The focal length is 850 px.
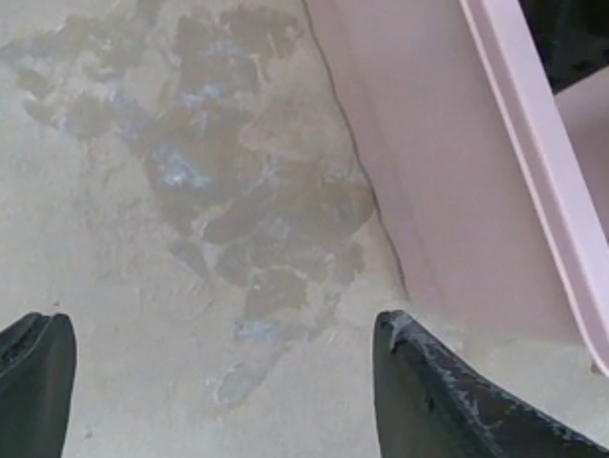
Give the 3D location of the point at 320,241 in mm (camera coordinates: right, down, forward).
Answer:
(6, 5, 370)

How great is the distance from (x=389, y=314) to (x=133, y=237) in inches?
6.85

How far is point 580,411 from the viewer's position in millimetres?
418

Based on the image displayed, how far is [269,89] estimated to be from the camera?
0.37 meters

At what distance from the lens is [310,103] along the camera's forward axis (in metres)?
0.38

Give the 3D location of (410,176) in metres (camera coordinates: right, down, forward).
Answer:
(0.041, -0.021, 0.331)

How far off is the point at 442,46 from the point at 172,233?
0.14 meters

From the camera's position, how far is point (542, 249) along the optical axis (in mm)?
258

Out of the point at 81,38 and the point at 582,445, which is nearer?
the point at 582,445

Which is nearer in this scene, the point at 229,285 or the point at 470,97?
the point at 470,97

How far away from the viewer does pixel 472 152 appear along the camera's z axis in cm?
27.7

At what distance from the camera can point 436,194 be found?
1.037ft

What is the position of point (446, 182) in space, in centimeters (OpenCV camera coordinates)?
(5.0, -1.7, 30.3)

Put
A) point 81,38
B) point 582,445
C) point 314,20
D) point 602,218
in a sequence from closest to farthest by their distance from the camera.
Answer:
point 582,445 < point 81,38 < point 314,20 < point 602,218

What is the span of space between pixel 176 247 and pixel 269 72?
0.09 metres

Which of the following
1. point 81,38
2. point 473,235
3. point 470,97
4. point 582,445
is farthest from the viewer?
point 81,38

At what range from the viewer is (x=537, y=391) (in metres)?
0.41

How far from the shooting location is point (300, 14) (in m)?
0.38

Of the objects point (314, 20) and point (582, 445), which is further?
point (314, 20)

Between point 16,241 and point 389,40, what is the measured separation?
0.16 metres

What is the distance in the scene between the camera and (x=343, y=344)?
0.37 m

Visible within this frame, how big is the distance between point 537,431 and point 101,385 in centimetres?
25.7

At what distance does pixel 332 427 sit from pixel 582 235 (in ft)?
0.52
